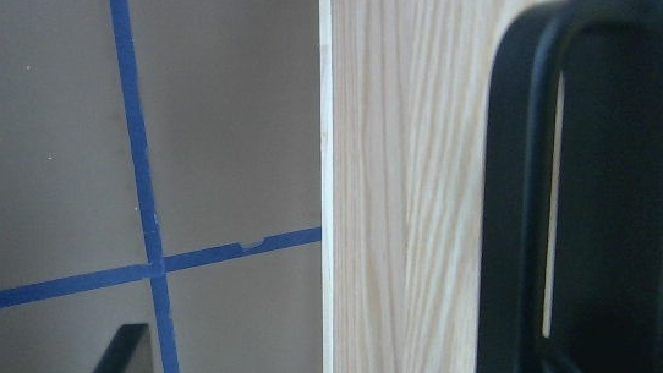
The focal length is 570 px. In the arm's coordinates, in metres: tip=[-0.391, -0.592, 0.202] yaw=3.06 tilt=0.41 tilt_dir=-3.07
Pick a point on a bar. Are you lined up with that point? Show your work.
Bar: pixel (509, 275)
Going straight down, the gripper lands at: (177, 221)
Error right in the image ~ 0.025 m
Error up in the image ~ 0.026 m (measured parallel to the ground, though from here the point appears below the landing spot)
Image right, in the arm's axes = (cos(yaw), sin(yaw)) = (cos(3.06), sin(3.06)) = (-0.997, 0.082)
Image up, in the arm's axes = (-sin(yaw), cos(yaw)) = (-0.082, -0.997)
Move = error right * image right + error up * image up = 0.025 * (-0.997, 0.082) + 0.026 * (-0.082, -0.997) = (-0.027, -0.024) m
New position = tip + move = (-0.391, -0.592) + (-0.027, -0.024) = (-0.418, -0.616) m
Length of the move = sqrt((-0.027)**2 + (-0.024)**2) = 0.036 m
Lined up (within 0.02 m)? 0.036 >= 0.02, so no
